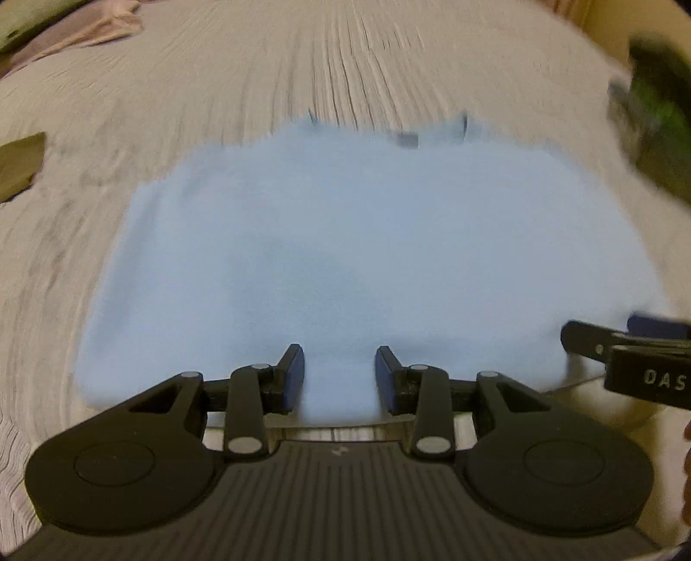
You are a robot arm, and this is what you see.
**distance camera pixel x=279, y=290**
17.7 cm

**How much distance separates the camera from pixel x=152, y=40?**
41.6 cm

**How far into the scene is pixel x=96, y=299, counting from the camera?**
17.1 cm

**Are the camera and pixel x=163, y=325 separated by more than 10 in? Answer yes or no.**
No

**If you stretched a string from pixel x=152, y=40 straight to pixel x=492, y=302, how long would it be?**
70.4 cm

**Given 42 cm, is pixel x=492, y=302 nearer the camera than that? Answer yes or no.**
Yes

